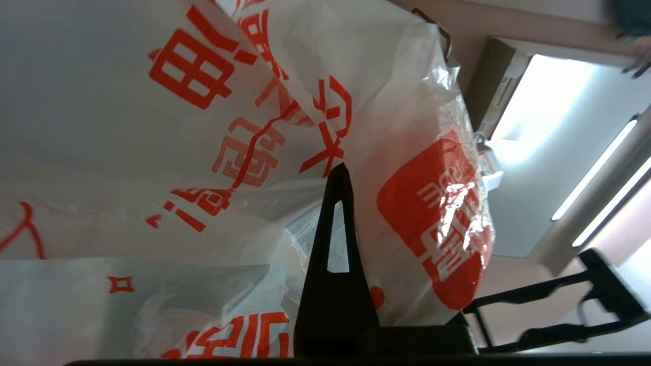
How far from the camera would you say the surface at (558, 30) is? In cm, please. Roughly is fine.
~98 cm.
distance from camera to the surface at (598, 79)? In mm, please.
~1076 mm.
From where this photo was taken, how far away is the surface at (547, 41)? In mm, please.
~1016 mm.
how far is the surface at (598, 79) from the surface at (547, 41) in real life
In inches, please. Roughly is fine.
~9 in.
